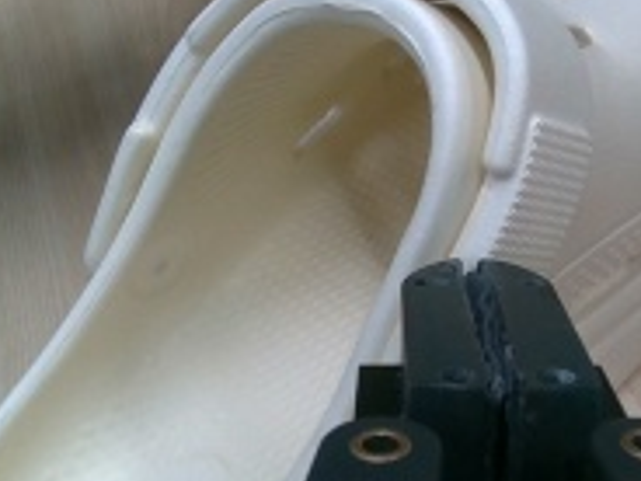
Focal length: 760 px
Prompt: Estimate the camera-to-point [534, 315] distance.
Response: 3.5 inches

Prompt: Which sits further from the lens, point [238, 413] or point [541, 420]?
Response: point [238, 413]

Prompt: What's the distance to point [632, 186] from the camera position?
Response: 5.4 inches

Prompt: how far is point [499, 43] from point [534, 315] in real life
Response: 1.9 inches

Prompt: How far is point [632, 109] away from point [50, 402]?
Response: 5.5 inches

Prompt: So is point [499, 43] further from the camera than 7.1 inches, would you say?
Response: no

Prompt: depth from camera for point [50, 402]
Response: 7.0 inches

